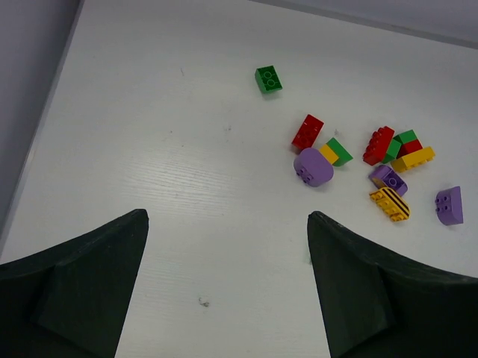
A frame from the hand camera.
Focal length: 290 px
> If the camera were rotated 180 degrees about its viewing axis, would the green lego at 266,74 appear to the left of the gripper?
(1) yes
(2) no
(1) yes
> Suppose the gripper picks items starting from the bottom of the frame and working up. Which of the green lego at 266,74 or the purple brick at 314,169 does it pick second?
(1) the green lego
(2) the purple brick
(1) the green lego
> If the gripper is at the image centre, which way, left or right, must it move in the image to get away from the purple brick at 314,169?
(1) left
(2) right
(1) left
